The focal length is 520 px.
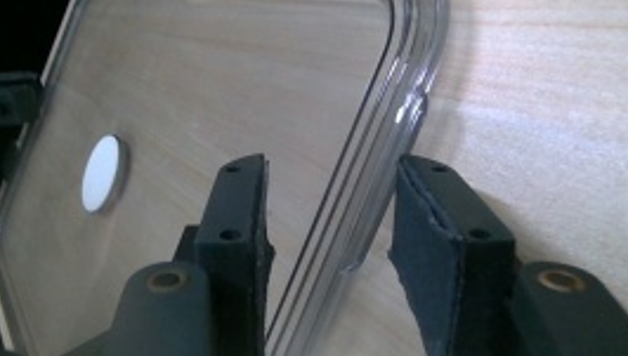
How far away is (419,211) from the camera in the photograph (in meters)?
0.083

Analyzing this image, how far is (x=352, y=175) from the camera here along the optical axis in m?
0.123

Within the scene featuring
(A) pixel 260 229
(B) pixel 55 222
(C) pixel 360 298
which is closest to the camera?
(A) pixel 260 229

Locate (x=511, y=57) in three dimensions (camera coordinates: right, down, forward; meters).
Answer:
(0.040, -0.025, 0.106)

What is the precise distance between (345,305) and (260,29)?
9.7 centimetres

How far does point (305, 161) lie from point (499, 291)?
0.248ft

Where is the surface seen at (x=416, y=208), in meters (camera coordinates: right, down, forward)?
(0.016, 0.005, 0.084)

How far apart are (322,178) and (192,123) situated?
0.075 metres

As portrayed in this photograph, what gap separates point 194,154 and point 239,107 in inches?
1.06

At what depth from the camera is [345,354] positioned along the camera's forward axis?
11.7cm

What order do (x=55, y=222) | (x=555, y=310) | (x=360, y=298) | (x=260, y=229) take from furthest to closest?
(x=55, y=222) → (x=360, y=298) → (x=260, y=229) → (x=555, y=310)

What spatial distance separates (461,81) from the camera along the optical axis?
113 mm

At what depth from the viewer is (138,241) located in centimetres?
19.6

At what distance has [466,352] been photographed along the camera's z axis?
7.4 cm

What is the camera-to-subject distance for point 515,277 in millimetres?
71

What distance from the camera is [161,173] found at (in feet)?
0.638

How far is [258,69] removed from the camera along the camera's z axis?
0.165 metres

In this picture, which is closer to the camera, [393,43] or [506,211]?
[506,211]

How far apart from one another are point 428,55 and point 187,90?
0.109m

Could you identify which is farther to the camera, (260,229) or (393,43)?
(393,43)

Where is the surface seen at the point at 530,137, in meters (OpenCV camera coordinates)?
(0.041, -0.008, 0.099)

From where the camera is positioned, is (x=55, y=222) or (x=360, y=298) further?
(x=55, y=222)

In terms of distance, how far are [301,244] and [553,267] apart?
7.1 cm
